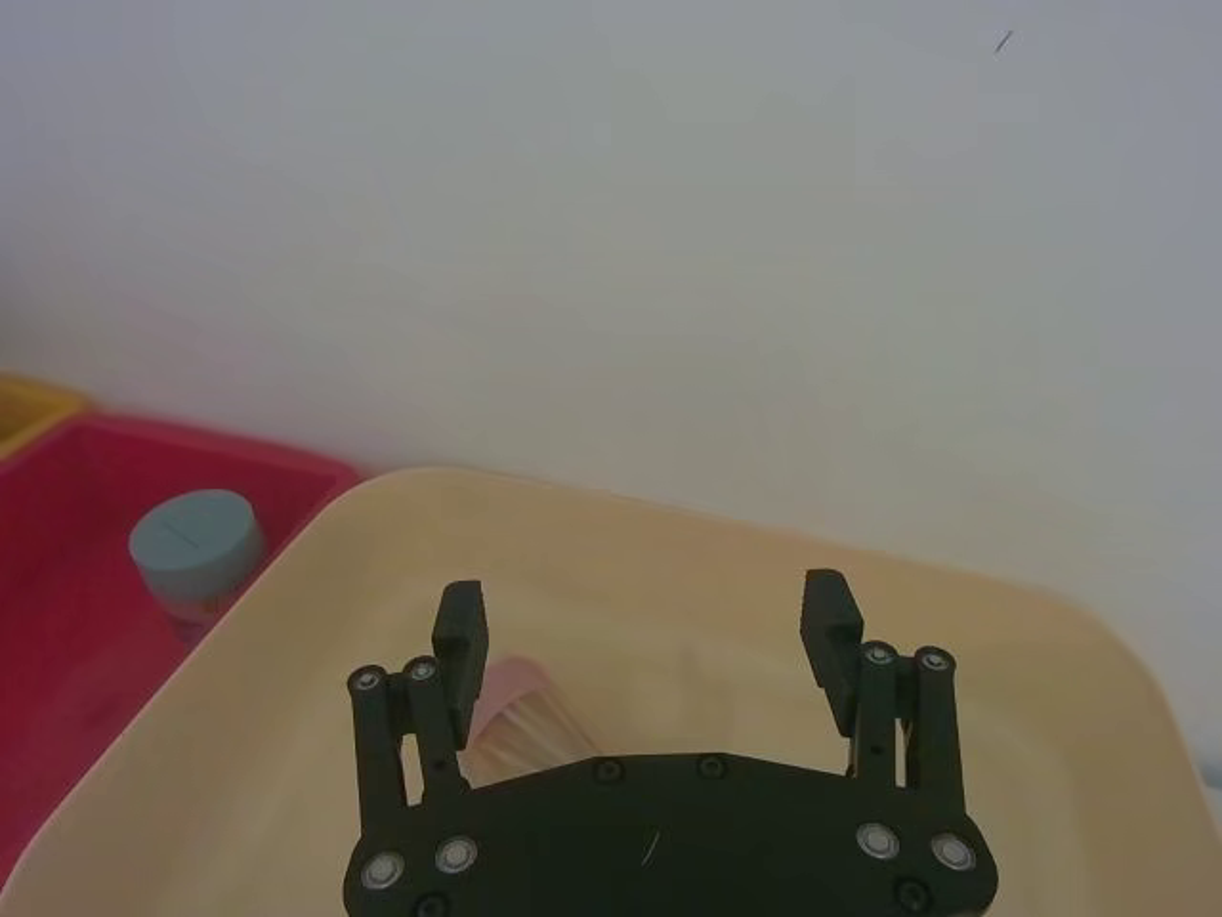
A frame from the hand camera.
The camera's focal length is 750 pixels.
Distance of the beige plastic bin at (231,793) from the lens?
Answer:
The z-distance from the camera to the beige plastic bin at (231,793) is 296mm.
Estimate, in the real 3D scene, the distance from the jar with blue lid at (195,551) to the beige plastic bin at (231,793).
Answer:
The straight-line distance between the jar with blue lid at (195,551) and the beige plastic bin at (231,793) is 98mm.
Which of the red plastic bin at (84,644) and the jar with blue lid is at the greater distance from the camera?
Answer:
Ranking the red plastic bin at (84,644) and the jar with blue lid by depth, the farther comes out as the red plastic bin.
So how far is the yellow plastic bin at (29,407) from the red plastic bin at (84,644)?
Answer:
The distance separating the yellow plastic bin at (29,407) and the red plastic bin at (84,644) is roughly 147mm.
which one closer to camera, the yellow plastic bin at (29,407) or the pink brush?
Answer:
Of the yellow plastic bin at (29,407) and the pink brush, the one in front from the camera's view is the pink brush.
